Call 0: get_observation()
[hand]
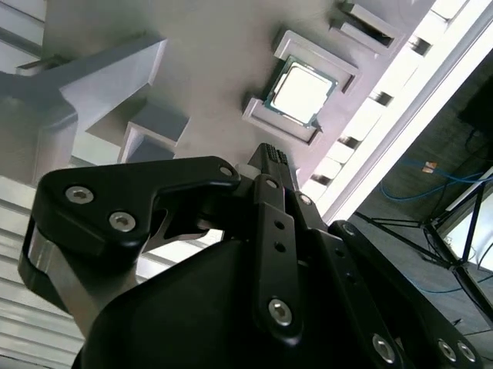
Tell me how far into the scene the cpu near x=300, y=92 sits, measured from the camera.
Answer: 20 centimeters
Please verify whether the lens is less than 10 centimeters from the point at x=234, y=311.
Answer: yep
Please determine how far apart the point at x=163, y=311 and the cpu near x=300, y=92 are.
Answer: 18 centimeters
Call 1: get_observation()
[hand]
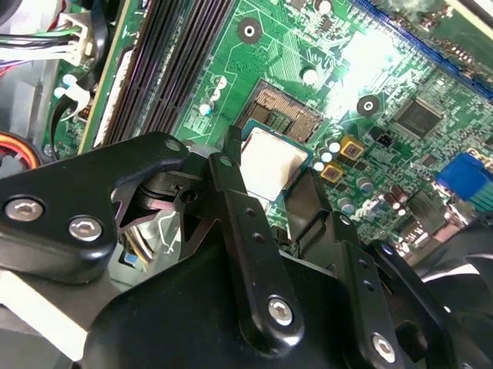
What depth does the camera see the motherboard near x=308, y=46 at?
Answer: 15 centimeters
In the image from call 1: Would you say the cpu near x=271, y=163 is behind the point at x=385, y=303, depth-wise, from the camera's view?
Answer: yep
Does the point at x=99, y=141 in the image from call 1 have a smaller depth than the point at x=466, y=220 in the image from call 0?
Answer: yep
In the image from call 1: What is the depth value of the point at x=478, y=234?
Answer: 14 centimeters
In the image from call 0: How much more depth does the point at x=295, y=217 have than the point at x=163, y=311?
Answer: 6 centimeters
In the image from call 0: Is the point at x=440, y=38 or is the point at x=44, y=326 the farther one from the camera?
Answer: the point at x=44, y=326
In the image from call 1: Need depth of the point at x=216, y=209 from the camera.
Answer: 9 centimeters
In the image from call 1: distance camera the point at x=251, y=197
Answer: 10 centimeters
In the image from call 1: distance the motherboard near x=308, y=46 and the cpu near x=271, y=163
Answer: 6 centimeters
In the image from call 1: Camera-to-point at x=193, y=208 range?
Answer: 11 centimeters
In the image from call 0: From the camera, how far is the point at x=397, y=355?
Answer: 7 centimeters
